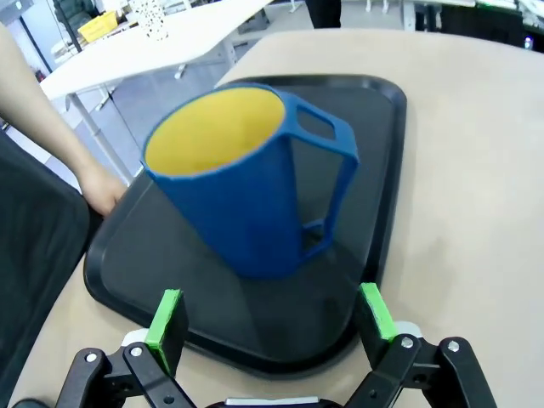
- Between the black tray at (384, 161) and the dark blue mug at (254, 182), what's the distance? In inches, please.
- 6.8 in
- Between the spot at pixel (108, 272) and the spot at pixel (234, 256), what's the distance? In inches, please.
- 6.0 in
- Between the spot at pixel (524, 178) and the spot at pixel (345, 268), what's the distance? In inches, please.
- 7.7 in
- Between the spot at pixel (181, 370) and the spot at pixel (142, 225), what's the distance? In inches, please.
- 5.9 in
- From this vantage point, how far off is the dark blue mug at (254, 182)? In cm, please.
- 13.4 cm
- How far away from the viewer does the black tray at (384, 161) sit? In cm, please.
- 26.4 cm
